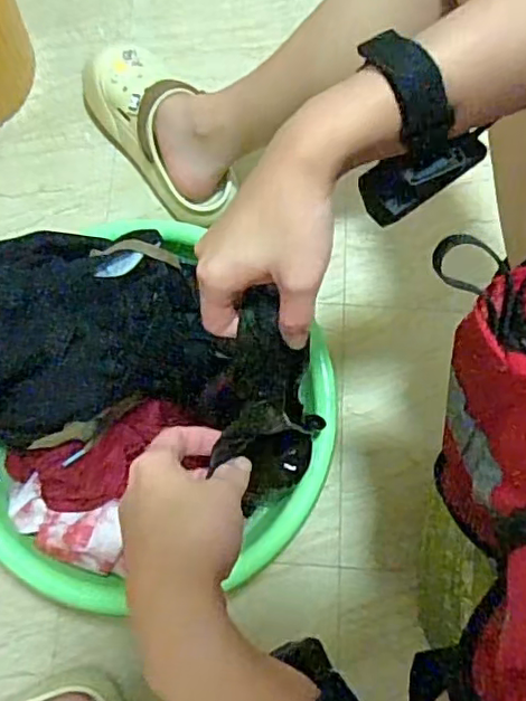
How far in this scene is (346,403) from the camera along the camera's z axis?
29.69 inches

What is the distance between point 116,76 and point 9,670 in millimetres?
649

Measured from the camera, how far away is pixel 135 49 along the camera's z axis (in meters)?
0.737

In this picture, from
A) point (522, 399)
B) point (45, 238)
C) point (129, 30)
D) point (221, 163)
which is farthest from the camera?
point (129, 30)

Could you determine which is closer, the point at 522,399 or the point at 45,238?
the point at 522,399

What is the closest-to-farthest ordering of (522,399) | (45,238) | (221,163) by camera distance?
1. (522,399)
2. (45,238)
3. (221,163)

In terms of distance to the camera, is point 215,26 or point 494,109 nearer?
point 494,109

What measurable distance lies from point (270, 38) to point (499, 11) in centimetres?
60.6

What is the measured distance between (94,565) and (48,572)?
0.131ft

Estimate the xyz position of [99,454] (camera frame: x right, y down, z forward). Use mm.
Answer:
(-155, 94, 603)

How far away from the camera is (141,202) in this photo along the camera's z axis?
0.778m

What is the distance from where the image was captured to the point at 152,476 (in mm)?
320

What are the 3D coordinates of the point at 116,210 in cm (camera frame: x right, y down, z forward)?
(-18.2, -17.5, 77.4)

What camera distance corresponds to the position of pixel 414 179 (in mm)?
345

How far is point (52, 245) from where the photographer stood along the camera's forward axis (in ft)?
1.986

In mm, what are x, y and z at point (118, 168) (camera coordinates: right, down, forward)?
(-185, -233, 788)

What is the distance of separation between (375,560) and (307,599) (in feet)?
0.280

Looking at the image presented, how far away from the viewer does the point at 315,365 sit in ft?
2.082

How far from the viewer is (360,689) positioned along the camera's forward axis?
2.226ft

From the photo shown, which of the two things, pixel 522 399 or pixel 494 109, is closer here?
pixel 494 109

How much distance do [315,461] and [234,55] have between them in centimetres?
55.2

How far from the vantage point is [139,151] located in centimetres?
74.1
